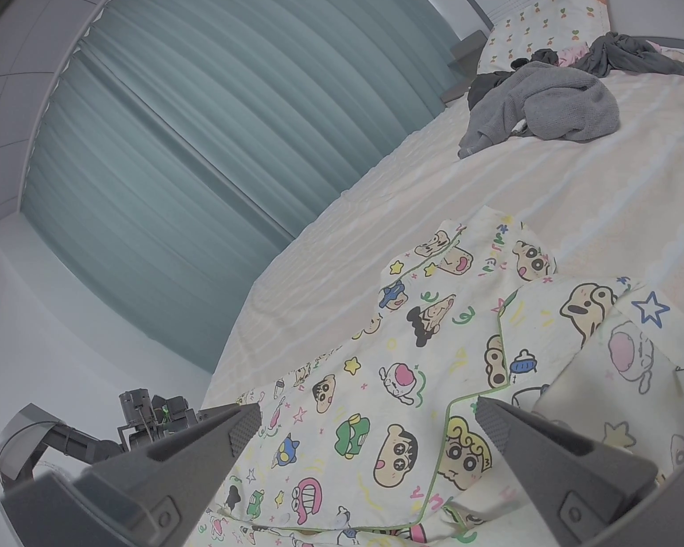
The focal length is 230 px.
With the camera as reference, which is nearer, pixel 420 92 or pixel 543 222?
pixel 543 222

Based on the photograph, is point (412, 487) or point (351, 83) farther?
point (351, 83)

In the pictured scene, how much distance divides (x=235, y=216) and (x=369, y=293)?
4.429ft

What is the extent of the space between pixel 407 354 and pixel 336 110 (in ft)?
4.580

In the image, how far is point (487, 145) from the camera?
36.2cm

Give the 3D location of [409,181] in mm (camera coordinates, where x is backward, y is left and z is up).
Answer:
(-543, -165, 232)

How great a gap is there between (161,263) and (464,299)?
1993mm

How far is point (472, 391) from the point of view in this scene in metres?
0.135

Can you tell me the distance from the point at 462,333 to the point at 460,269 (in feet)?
0.214

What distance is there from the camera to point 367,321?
1.009 ft

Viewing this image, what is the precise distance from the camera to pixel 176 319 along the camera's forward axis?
174.4 cm

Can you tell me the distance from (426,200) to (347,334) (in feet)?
0.957

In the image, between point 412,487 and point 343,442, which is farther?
point 343,442

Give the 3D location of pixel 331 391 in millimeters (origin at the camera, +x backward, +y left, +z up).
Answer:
(-266, 15, -148)

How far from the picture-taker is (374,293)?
34.3cm

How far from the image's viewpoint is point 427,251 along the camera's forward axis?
29.1 centimetres

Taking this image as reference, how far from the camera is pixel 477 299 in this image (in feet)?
0.586

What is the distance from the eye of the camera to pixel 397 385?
0.205 m

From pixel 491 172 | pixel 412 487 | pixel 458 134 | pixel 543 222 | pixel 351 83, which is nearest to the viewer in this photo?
pixel 412 487

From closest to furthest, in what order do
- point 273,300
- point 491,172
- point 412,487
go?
point 412,487 < point 491,172 < point 273,300

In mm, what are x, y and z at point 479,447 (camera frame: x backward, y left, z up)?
(-107, -87, -111)

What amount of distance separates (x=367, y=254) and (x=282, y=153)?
1.123m

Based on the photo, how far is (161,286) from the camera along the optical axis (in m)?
1.587
